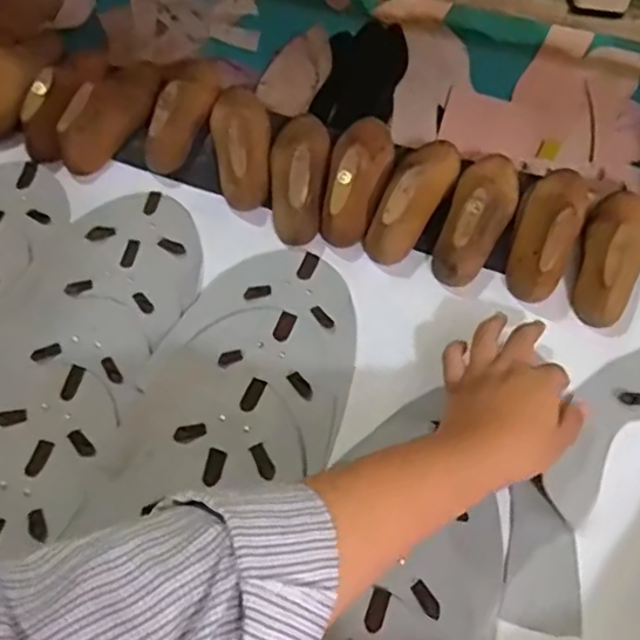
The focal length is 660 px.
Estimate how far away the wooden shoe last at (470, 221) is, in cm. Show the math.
Edge pixels: (500, 155), (453, 287)
True size ≈ 11.5 cm
Apparent size = sqrt((500 - 453)^2 + (287 - 155)^2) = 140 px
Depth = focal length * true size / apparent size = 660 * 11.5 / 140 = 54.2 cm
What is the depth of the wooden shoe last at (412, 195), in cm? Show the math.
Edge pixels: (448, 141), (373, 261)
True size ≈ 11.7 cm
Apparent size = sqrt((448 - 373)^2 + (261 - 141)^2) = 142 px
Depth = focal length * true size / apparent size = 660 * 11.7 / 142 = 54.4 cm
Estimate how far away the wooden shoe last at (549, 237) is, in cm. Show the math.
Edge pixels: (569, 169), (519, 300)
True size ≈ 11.3 cm
Apparent size = sqrt((569 - 519)^2 + (300 - 169)^2) = 140 px
Depth = focal length * true size / apparent size = 660 * 11.3 / 140 = 53.3 cm
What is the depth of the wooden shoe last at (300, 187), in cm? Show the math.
Edge pixels: (307, 114), (287, 245)
True size ≈ 11.3 cm
Apparent size = sqrt((307 - 287)^2 + (245 - 114)^2) = 133 px
Depth = focal length * true size / apparent size = 660 * 11.3 / 133 = 56.1 cm
